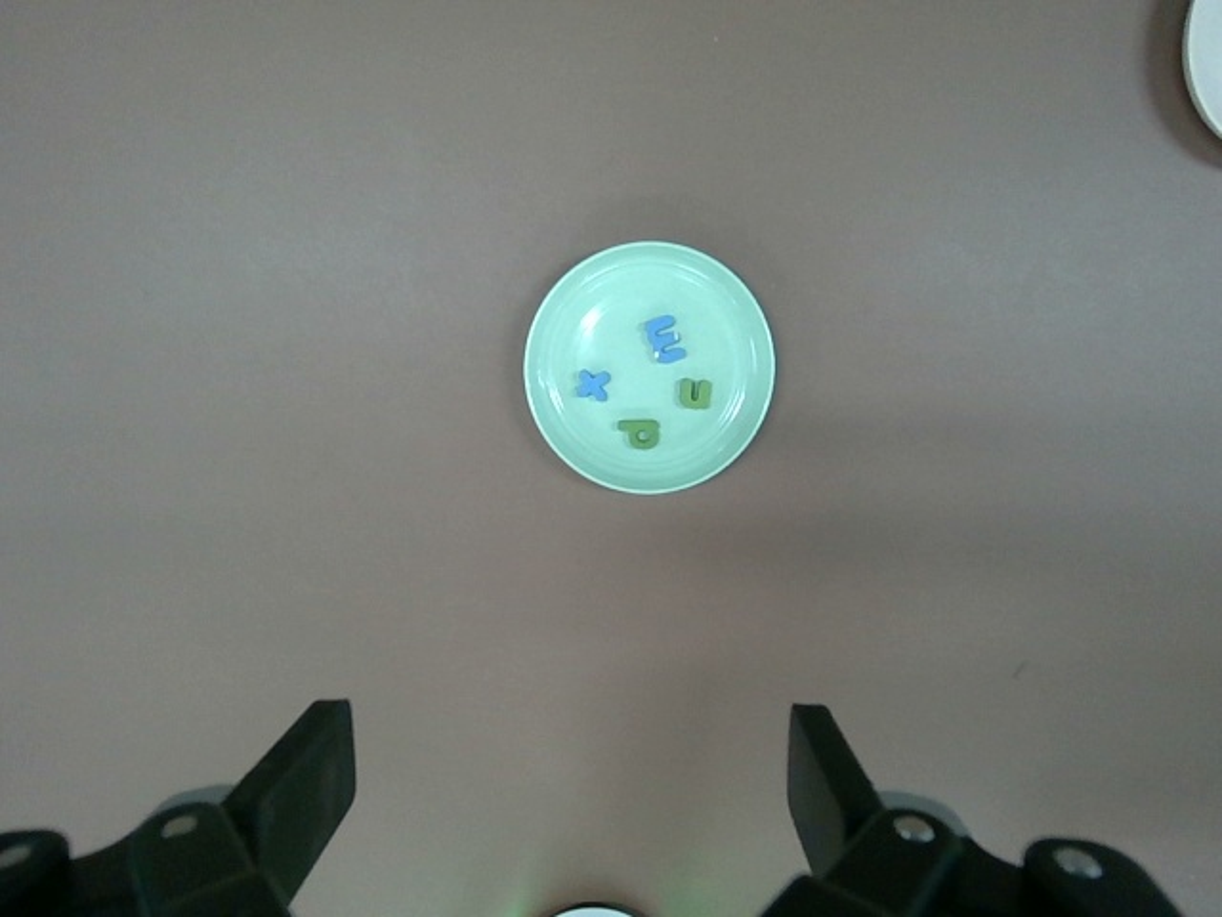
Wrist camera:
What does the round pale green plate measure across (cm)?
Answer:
About 20.0 cm across.
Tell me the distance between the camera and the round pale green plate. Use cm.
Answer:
Close to 61.1 cm.
